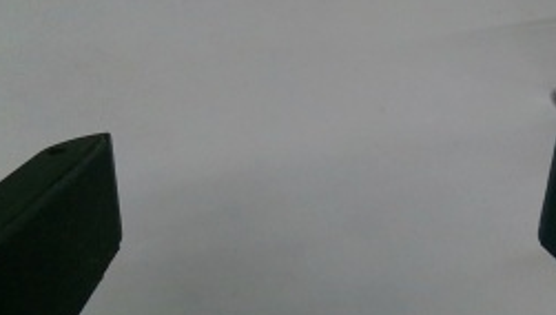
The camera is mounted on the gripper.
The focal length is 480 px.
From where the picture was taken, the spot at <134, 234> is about 17.2 cm away.
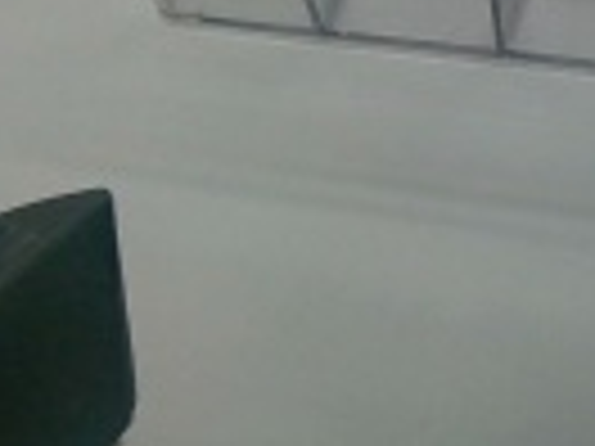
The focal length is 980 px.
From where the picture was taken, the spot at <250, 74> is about 22.6 cm away.
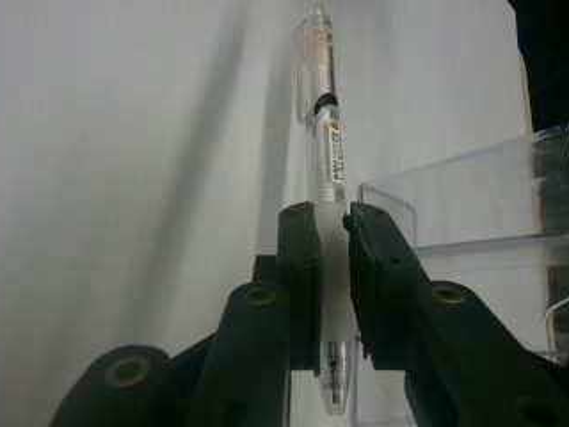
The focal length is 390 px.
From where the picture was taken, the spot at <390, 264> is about 7.2 cm away.
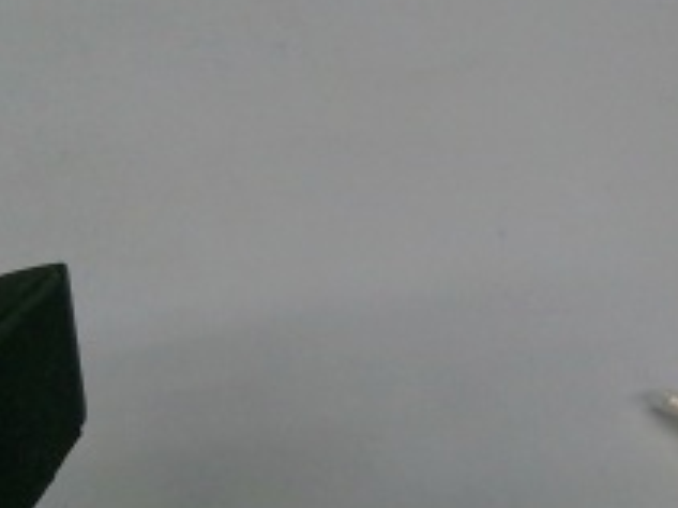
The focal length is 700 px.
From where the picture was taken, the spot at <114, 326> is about 18.1 cm away.
